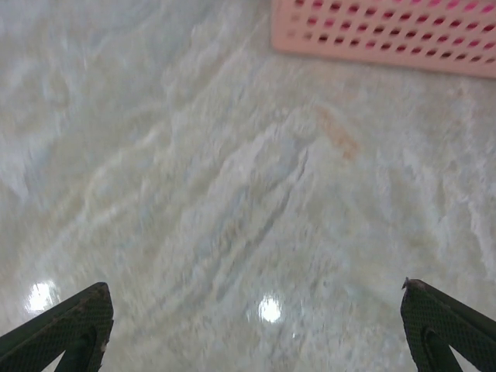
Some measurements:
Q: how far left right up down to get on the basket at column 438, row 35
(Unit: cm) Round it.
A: Right: 15 cm; up: 8 cm.
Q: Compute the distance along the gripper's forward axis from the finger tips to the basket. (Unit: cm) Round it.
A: 21 cm.
